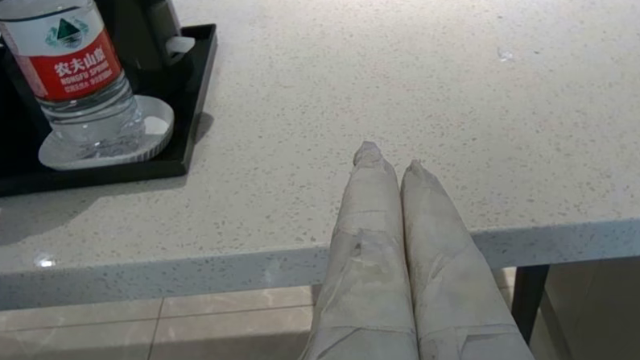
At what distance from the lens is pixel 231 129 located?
43.6 centimetres

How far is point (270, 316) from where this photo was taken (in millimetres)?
1334

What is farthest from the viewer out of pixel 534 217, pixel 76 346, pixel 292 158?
pixel 76 346

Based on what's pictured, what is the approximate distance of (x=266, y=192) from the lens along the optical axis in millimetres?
371

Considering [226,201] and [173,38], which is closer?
[226,201]

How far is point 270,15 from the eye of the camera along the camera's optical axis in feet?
1.956

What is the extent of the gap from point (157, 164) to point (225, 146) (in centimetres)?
5.4

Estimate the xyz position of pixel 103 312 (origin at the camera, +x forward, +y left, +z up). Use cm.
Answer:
(140.8, 58.0, -35.5)

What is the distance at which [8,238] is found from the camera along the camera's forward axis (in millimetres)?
364

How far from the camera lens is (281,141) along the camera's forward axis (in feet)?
1.362

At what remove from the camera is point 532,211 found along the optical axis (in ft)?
1.088

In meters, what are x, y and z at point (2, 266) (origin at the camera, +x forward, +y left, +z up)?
(0.346, 0.206, -0.056)

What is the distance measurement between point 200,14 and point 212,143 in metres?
0.254

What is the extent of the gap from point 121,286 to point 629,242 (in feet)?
1.113

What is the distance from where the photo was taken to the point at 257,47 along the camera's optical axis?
538 mm

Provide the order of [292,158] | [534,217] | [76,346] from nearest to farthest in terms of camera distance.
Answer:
[534,217]
[292,158]
[76,346]

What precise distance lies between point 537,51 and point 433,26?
11.0 cm

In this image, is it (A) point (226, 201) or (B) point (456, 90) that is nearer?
(A) point (226, 201)

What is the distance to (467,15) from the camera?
0.552 m

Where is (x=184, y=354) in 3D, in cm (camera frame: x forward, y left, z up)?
(127.8, 33.4, -43.2)

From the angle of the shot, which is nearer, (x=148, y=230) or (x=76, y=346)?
(x=148, y=230)

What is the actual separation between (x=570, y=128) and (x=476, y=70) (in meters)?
0.109

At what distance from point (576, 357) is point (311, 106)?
85.1cm
